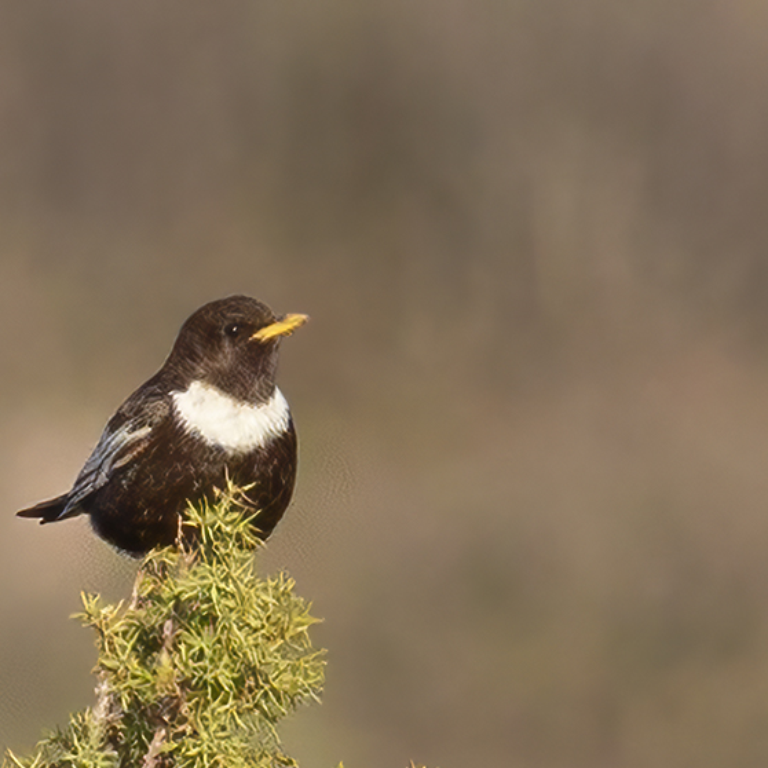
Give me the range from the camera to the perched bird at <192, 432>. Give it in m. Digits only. 1.028
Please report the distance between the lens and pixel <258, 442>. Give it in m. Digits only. 1.021
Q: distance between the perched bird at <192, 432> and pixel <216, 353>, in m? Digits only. 0.041
